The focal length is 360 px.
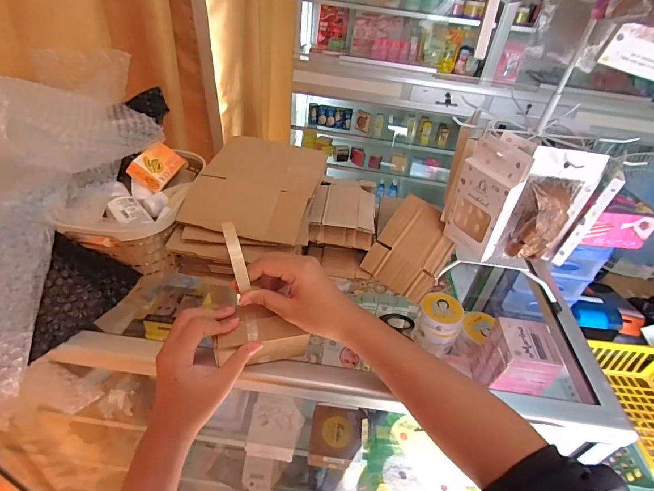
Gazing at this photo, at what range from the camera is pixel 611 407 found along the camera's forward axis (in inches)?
16.15

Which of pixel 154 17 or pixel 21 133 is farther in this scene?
pixel 154 17

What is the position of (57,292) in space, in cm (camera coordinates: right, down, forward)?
(-31.6, 5.6, 42.6)

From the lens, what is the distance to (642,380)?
719 millimetres

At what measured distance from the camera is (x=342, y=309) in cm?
37.1

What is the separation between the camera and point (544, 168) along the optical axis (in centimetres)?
40.2

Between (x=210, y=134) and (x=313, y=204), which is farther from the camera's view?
(x=210, y=134)

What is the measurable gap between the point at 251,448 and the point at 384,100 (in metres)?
1.64

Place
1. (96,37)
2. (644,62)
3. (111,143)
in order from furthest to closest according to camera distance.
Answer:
(96,37), (111,143), (644,62)

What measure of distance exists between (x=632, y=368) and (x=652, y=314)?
179 mm

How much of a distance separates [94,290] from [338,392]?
0.32 meters

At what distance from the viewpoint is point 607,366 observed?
2.416 feet

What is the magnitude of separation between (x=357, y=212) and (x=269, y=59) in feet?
3.44

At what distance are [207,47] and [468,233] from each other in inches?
29.55

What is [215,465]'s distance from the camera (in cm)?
71.2

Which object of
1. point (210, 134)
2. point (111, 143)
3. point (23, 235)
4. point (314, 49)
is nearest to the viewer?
point (23, 235)

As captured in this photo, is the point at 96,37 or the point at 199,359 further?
the point at 96,37

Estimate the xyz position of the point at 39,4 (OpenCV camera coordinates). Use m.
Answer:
(-0.464, -0.389, 0.587)

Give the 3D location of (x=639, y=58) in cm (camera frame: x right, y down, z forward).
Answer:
(29.2, -17.5, 33.9)

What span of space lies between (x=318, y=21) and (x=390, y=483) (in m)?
2.11

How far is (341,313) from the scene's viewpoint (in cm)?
36.9

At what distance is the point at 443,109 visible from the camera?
5.596ft

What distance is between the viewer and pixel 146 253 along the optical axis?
1.542 feet
